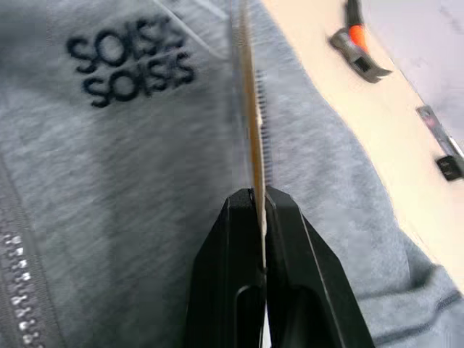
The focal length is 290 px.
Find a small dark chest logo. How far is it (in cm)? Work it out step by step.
Pixel: (147, 46)
Edge pixels: (122, 28), (140, 94)
Apparent span = sqrt((140 - 122)**2 + (94 - 28)**2) = 68 px
Actual span ~ 2.6 cm
Depth = focal length * actual span / apparent span = 290 * 2.6 / 68 = 11.1 cm
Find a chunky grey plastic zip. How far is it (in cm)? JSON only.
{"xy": [25, 283], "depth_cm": 7.2}
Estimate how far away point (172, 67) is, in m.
0.11
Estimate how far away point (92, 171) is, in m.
0.09
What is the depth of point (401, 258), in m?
0.15
